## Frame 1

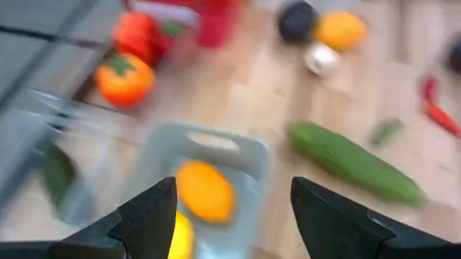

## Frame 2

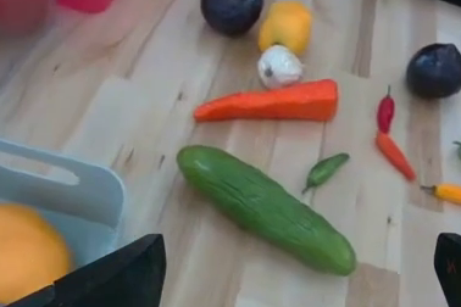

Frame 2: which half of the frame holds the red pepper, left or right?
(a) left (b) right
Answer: (b) right
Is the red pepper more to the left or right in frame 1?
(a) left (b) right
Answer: (b) right
